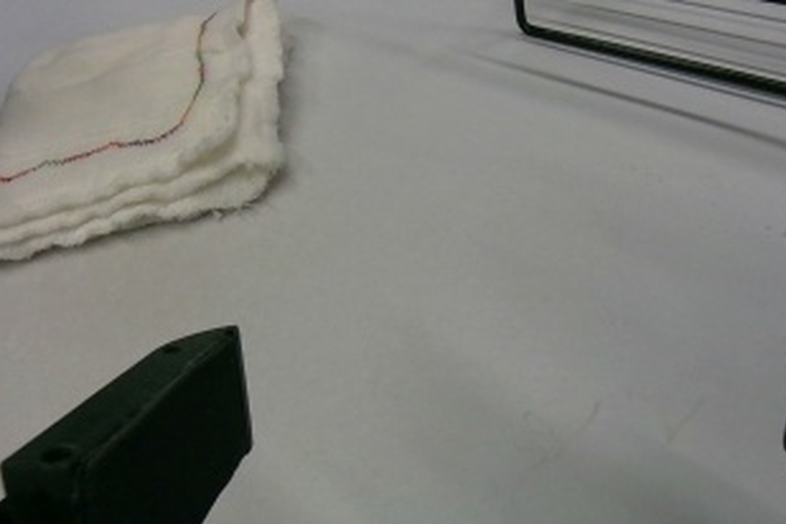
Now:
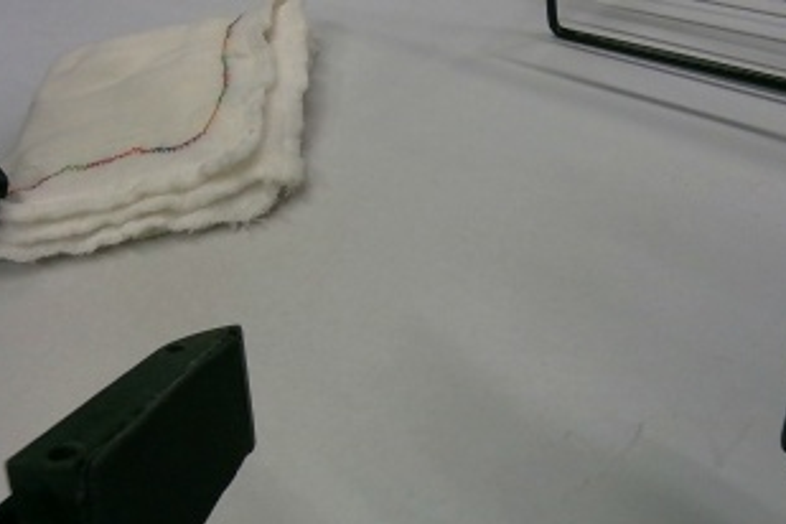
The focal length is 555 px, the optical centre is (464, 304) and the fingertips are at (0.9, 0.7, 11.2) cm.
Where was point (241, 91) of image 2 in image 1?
[217, 83]
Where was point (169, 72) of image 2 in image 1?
[144, 68]
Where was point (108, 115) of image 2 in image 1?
[86, 110]
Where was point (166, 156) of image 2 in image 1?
[144, 149]
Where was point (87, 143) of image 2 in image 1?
[65, 138]
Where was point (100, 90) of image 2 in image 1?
[77, 84]
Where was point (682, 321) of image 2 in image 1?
[649, 310]
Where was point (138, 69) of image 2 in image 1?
[114, 65]
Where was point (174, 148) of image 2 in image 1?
[151, 141]
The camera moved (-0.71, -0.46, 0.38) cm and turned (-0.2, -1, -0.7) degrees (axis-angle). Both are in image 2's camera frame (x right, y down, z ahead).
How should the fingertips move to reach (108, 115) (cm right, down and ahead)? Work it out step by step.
Same point in image 1: (86, 110)
Lens distortion: small
Corrected for the turn = (86, 110) rotated by (0.2, 1, 0.7) degrees = (102, 106)
Shift in y = 106 - 115 = -9 px, too small to triangulate
Depth ~ 24.1 cm
Right of the camera ~ -15.6 cm
Down from the camera ~ -8.3 cm
Offset = (right, down, depth) - fingertips = (-15.6, -8.3, 24.1) - (0.9, 0.7, 11.2) = (-16.5, -9.0, 12.9) cm
Is that point where the fingertips would close? no
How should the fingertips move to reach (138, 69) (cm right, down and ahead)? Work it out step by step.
Same point in image 1: (114, 65)
Lens distortion: small
Corrected for the turn = (114, 65) rotated by (0.2, 1, 0.7) degrees = (130, 61)
Shift in x = 130 - 138 = -8 px, too small to triangulate
Depth ~ 26.1 cm
Right of the camera ~ -15.5 cm
Down from the camera ~ -11.2 cm
Offset = (right, down, depth) - fingertips = (-15.5, -11.2, 26.1) - (0.9, 0.7, 11.2) = (-16.4, -11.9, 14.9) cm
Is that point where the fingertips would close? no
